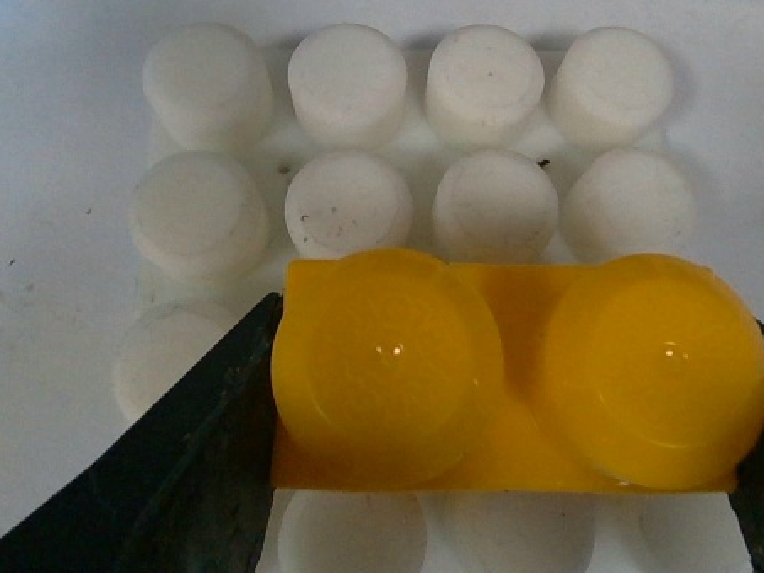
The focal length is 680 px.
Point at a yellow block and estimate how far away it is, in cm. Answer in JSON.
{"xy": [427, 374], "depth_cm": 7.2}
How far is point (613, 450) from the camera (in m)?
0.073
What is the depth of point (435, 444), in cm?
7.1
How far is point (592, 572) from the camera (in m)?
0.140
